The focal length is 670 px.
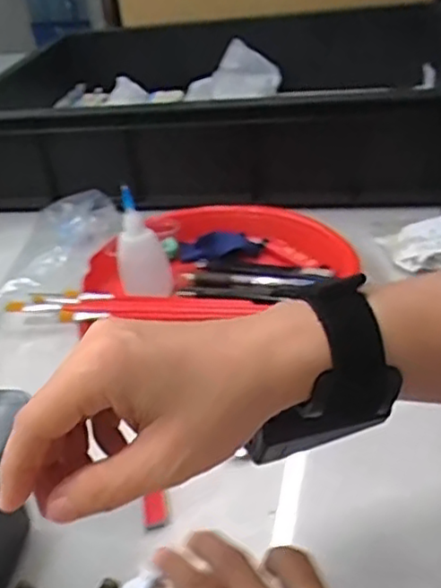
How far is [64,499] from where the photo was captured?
0.26m

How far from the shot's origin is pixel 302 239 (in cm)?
63.9

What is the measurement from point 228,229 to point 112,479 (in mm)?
443

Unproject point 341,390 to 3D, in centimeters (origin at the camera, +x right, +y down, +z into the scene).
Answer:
(4.8, 3.9, 26.8)

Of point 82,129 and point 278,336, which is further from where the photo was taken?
point 82,129

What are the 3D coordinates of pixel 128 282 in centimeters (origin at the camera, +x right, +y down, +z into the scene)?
(-8.3, -1.0, 59.9)

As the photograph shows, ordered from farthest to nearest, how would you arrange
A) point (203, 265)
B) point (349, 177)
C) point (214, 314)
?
point (349, 177) → point (203, 265) → point (214, 314)

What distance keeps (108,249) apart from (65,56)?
53.5 centimetres

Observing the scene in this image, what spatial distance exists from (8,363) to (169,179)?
28.5 centimetres

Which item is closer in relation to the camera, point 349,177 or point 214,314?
point 214,314

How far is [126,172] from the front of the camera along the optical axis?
74.3 centimetres

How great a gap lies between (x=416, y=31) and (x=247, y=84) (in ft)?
0.78

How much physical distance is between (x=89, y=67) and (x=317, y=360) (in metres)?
0.89

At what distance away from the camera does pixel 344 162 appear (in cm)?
70.1

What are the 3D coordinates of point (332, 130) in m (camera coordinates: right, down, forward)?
(0.110, -0.162, 0.670)

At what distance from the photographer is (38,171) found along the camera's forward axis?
761 mm

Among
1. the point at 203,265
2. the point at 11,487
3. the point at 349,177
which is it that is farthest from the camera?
the point at 349,177

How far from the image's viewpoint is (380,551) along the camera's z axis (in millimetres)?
376

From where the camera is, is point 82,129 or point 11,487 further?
point 82,129

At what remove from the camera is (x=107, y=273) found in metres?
0.62

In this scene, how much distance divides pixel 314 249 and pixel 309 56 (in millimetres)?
460

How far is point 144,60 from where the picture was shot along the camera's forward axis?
1.02 meters

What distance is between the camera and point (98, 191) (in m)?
0.72
